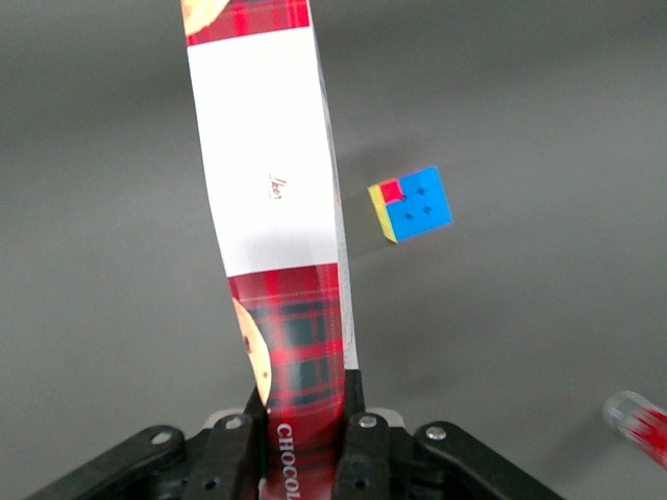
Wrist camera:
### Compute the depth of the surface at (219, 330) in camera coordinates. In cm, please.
41.4 centimetres

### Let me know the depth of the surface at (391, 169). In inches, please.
15.9 inches

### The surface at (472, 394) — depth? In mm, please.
439 millimetres

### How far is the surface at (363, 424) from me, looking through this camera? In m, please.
0.114 metres

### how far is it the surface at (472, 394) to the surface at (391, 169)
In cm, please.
25.8 centimetres

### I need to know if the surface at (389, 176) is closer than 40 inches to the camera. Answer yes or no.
yes

